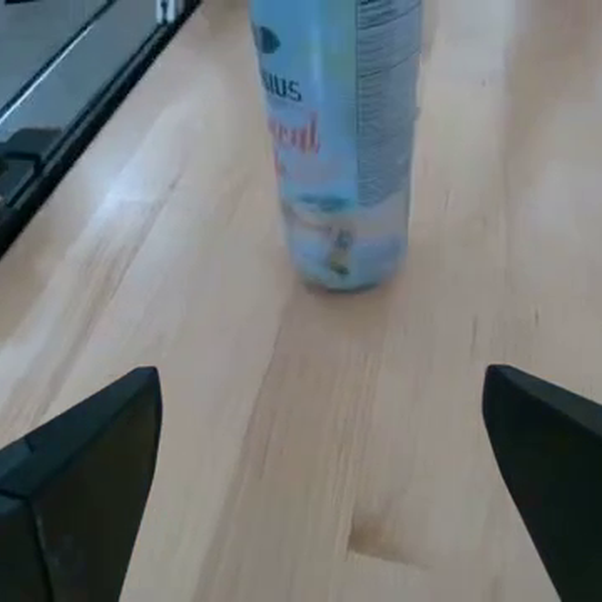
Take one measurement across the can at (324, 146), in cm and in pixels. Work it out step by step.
Actual size ≈ 5.3 cm
Edges: (273, 146), (413, 146)
Apparent size = 413 - 273 = 140 px
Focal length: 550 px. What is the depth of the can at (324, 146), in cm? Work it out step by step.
Distance = focal length · actual size / apparent size = 550 · 5.3 / 140 = 20.8 cm
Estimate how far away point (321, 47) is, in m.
0.17
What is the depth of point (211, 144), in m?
0.36
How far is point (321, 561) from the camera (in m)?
0.18
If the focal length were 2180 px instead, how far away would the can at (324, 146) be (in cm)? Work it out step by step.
Distance = focal length · actual size / apparent size = 2180 · 5.3 / 140 = 82.5 cm
